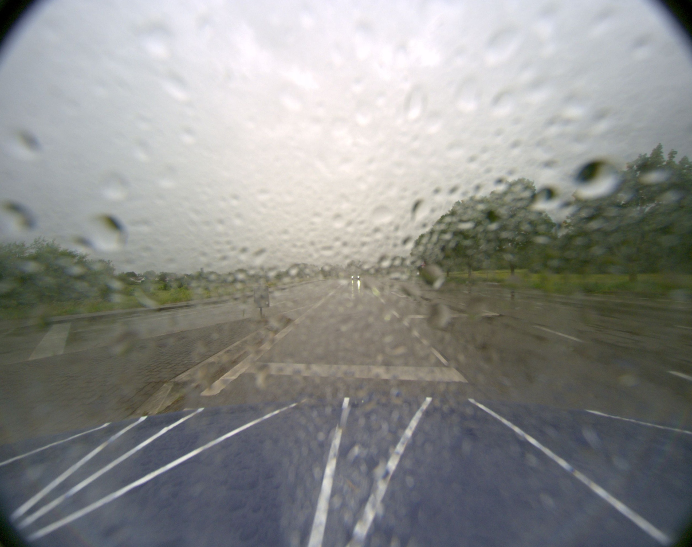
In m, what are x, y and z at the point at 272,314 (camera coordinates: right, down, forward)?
(-3.33, 1.69, 10.80)

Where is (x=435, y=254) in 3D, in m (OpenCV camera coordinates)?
(18.57, -4.50, 51.17)

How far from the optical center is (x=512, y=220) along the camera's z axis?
2339 cm

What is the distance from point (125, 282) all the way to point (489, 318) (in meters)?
53.8

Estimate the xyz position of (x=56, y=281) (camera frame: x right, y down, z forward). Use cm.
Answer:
(-1999, 39, 1670)

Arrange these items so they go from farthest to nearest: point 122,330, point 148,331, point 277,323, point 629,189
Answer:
1. point 629,189
2. point 122,330
3. point 148,331
4. point 277,323

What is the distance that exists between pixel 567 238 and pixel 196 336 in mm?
74007

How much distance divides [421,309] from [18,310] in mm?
21417

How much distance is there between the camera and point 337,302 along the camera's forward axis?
13975mm

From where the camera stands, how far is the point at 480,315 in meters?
8.61

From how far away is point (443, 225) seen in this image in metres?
37.3

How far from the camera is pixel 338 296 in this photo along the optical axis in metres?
17.2

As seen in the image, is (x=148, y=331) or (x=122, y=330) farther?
(x=122, y=330)

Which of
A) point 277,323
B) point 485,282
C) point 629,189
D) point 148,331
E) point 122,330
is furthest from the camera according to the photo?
point 485,282

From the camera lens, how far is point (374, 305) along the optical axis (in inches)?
472

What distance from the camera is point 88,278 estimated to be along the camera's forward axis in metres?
19.2

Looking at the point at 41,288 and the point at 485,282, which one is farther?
the point at 485,282

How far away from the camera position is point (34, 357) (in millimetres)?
5931

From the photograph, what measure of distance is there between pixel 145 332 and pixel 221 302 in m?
9.60

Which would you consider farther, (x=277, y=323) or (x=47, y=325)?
(x=47, y=325)

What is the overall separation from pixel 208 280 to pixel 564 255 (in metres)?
92.6

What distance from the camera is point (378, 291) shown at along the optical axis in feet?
66.6

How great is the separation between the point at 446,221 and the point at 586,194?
1946 centimetres
